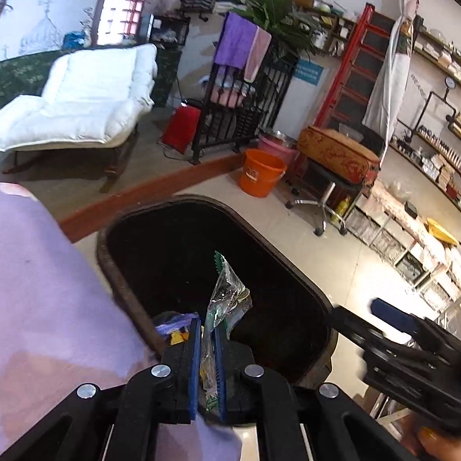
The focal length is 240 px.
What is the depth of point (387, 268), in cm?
143.2
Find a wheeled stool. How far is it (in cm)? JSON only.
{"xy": [332, 178], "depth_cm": 119.8}
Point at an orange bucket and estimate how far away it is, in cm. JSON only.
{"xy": [261, 172], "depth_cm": 140.9}
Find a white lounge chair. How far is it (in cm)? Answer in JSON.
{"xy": [81, 106], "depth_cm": 95.7}
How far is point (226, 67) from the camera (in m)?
0.978
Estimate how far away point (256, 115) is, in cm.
161.2
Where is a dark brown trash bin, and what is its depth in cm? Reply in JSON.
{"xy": [289, 266], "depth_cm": 29.6}
